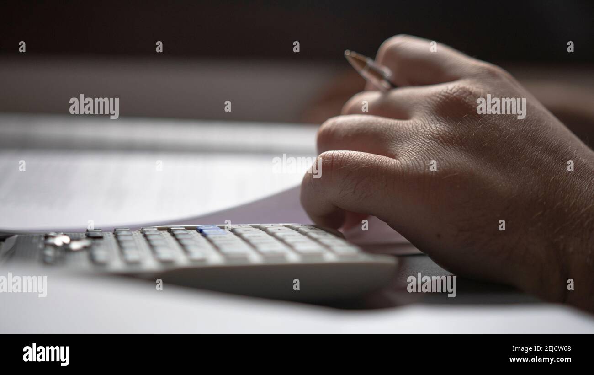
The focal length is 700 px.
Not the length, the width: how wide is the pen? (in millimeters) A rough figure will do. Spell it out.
Eight millimetres.
